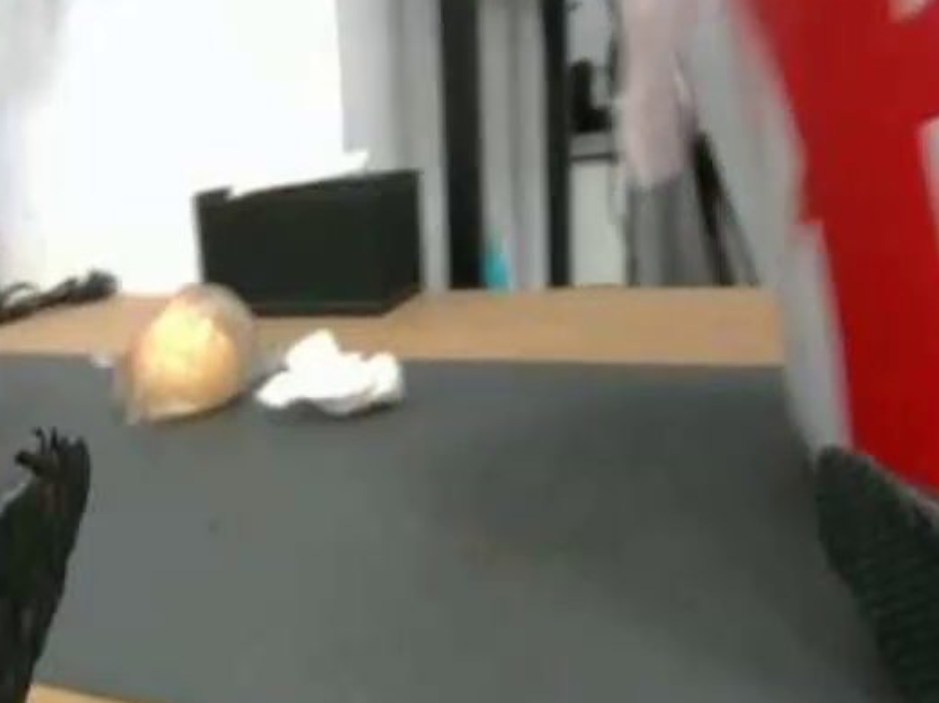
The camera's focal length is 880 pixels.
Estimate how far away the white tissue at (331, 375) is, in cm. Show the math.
Physical size: about 4.5 cm
Opposite edges: (328, 412), (334, 342)
Size in the image = sqrt((334 - 328)^2 + (412 - 342)^2) = 70 px
Distance from the camera = focal length * physical size / size in the image = 880 * 4.5 / 70 = 56.6 cm
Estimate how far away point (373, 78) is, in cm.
100.2
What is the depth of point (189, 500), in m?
0.440
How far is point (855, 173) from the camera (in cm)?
22.2
